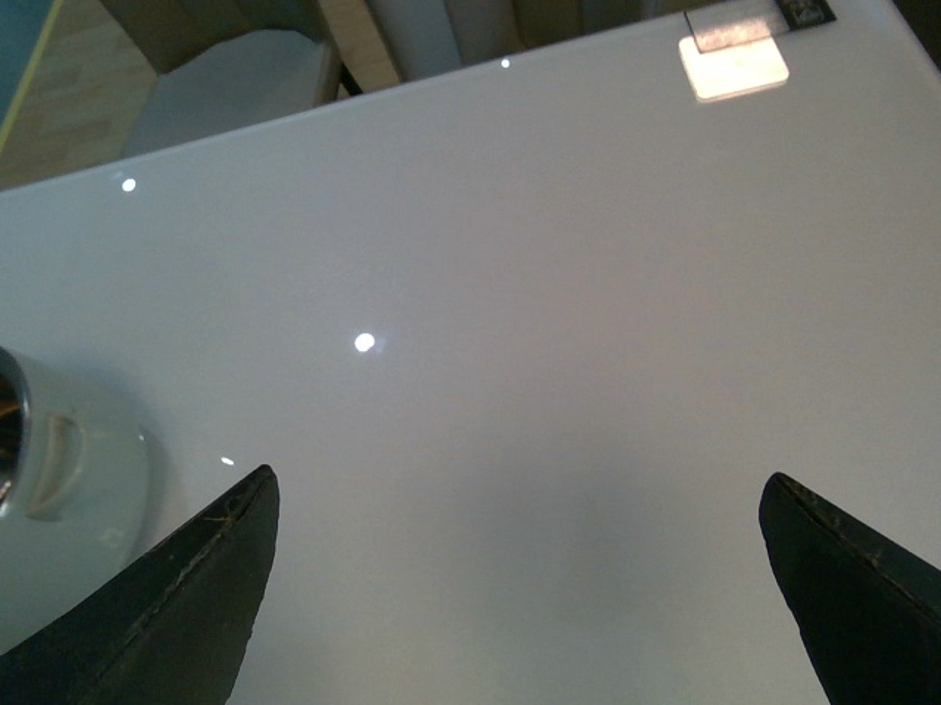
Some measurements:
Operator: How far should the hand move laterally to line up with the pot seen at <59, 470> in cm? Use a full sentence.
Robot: Laterally, the pot seen at <59, 470> lies away from the gripper tips by 30.2 cm left.
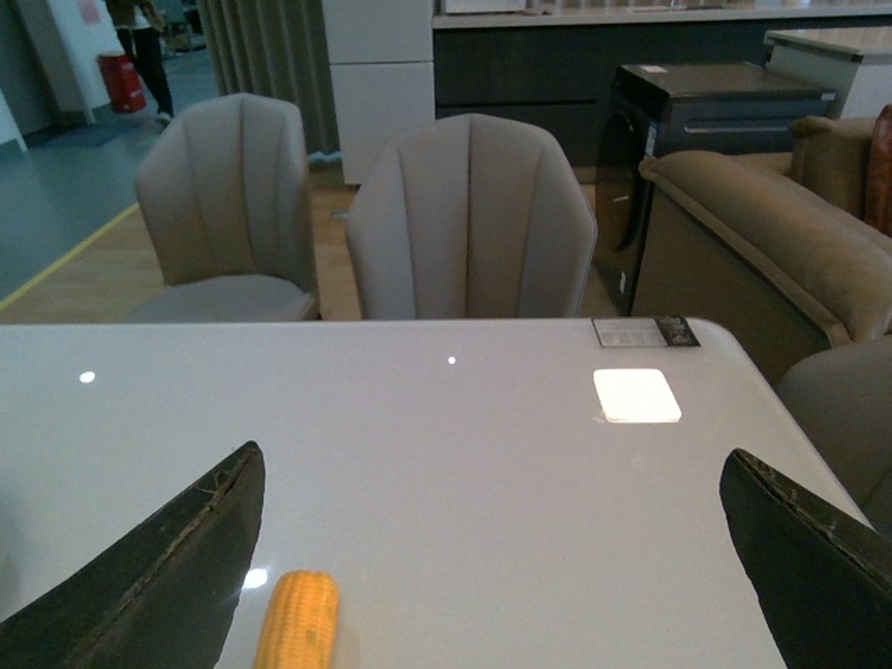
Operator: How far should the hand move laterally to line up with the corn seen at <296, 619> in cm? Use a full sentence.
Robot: Laterally, the corn seen at <296, 619> lies away from the gripper tips by 11.3 cm left.
